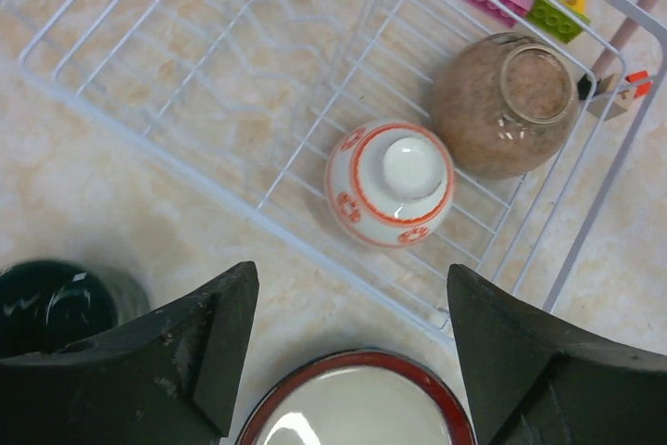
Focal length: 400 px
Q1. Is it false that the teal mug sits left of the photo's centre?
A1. No

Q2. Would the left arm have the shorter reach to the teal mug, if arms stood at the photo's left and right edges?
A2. Yes

